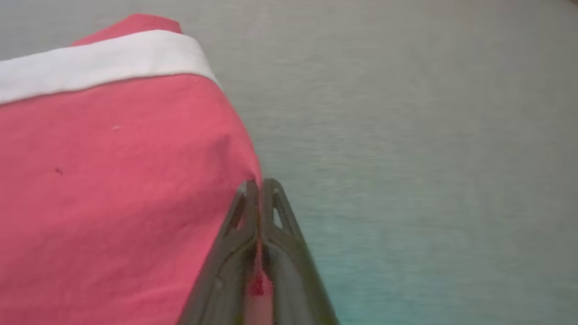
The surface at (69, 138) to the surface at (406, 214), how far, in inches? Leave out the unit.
7.1

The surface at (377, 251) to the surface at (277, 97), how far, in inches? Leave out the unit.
4.1

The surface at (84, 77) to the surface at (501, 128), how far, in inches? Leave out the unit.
10.3

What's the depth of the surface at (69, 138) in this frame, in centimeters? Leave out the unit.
15.4

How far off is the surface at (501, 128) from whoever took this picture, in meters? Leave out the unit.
0.207

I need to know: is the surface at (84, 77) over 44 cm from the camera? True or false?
false

